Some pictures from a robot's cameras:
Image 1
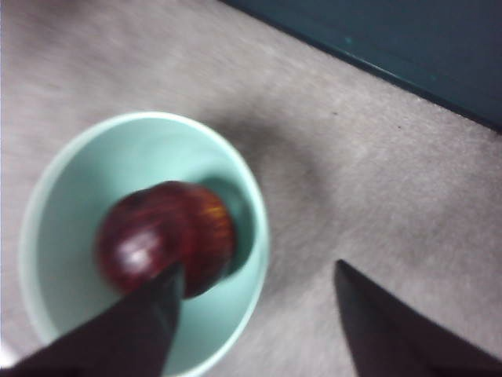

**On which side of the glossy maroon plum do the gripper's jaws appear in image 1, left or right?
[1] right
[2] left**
[1]

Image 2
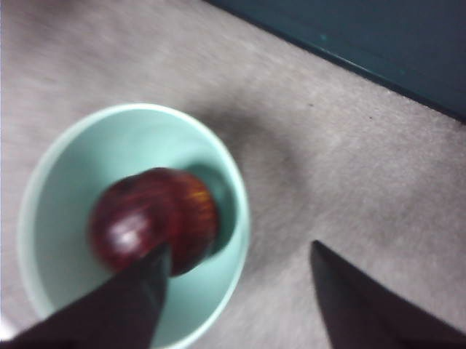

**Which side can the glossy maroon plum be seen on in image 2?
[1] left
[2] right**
[1]

